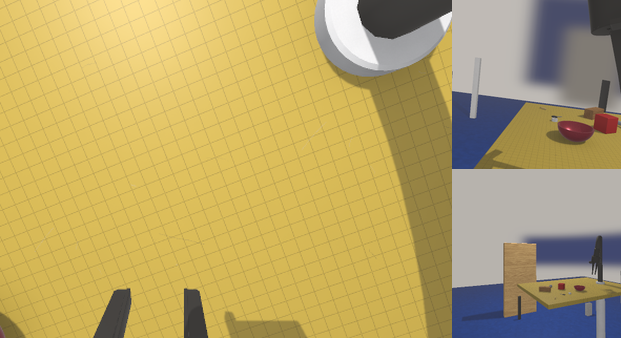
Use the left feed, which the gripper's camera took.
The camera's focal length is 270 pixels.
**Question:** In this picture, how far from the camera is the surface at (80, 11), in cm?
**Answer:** 21 centimetres or so.

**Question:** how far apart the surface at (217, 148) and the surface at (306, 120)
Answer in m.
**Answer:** I get 0.07 metres.

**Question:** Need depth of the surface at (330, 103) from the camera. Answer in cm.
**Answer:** That's 24 centimetres.

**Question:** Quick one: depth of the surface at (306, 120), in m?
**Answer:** About 0.24 metres.

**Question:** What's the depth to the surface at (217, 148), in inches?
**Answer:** Close to 9 inches.

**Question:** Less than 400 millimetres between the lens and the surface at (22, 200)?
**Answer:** Yep

